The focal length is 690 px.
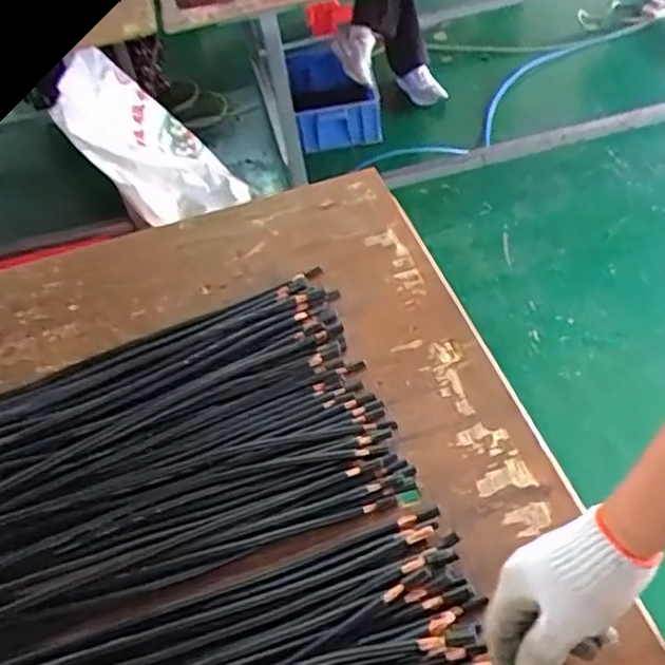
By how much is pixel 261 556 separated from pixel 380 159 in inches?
62.69

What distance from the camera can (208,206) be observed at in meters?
1.968

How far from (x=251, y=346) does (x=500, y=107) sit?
2.154m

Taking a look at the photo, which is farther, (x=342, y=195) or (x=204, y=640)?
(x=342, y=195)

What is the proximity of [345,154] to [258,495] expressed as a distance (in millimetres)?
1965

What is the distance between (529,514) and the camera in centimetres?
66.5

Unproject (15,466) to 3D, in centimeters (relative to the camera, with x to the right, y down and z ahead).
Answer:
(-33.3, 14.0, 72.9)

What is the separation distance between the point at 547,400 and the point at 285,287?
3.278ft

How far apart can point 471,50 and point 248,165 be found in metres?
1.002

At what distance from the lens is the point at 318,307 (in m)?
0.861

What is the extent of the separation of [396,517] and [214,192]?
1480mm

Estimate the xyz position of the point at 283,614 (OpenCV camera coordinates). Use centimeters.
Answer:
(-4.3, 24.8, 60.9)

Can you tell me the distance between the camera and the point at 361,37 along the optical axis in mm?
2291

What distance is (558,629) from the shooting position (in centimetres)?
48.2

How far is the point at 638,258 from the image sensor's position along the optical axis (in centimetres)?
200.4

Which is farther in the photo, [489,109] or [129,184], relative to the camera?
[489,109]

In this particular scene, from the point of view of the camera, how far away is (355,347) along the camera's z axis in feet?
2.669

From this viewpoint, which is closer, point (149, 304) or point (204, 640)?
point (204, 640)

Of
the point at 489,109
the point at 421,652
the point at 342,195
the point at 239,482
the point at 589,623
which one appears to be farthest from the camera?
the point at 489,109

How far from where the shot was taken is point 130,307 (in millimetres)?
912

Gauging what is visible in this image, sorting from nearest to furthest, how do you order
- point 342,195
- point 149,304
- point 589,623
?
1. point 589,623
2. point 149,304
3. point 342,195

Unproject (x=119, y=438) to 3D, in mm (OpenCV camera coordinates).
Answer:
(-229, 114, 746)

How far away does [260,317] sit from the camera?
0.847 meters
